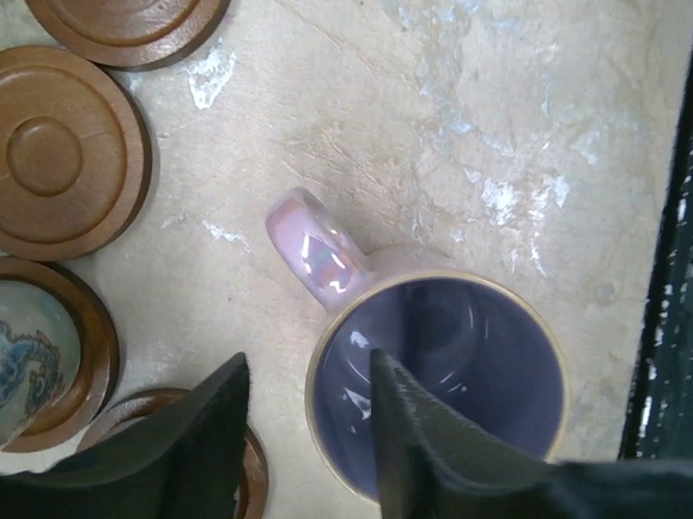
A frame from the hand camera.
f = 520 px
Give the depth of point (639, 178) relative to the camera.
Around 27.2 cm.
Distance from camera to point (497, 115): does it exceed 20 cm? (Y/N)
Y
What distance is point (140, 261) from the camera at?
Estimated at 27.8 cm.
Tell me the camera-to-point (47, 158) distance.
Looks like 26.6 cm.
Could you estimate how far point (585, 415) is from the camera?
That's 28.5 cm.
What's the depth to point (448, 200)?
27.4 cm or so.
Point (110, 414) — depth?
Roughly 27.7 cm.
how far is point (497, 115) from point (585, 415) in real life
Just about 17.2 cm.
